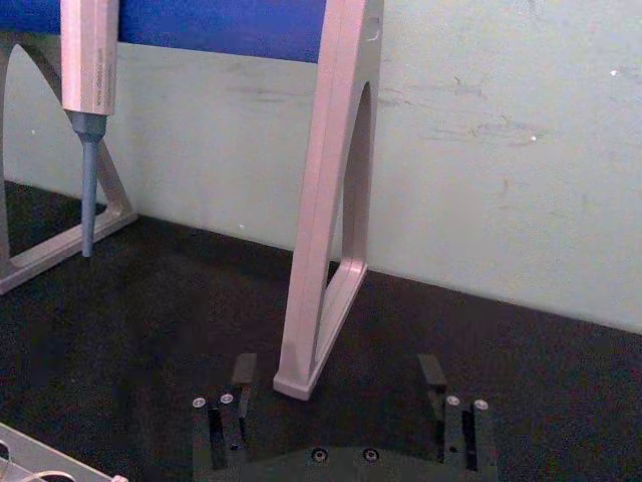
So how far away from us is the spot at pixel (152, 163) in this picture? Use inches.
17.6in
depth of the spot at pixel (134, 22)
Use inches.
9.6in
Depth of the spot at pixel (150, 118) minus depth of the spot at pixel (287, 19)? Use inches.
8.2in
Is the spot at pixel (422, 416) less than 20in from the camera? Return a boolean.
true
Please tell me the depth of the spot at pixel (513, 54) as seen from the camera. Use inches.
11.4in
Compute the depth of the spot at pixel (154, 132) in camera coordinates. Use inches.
16.8in
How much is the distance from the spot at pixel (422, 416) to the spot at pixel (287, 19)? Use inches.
10.0in
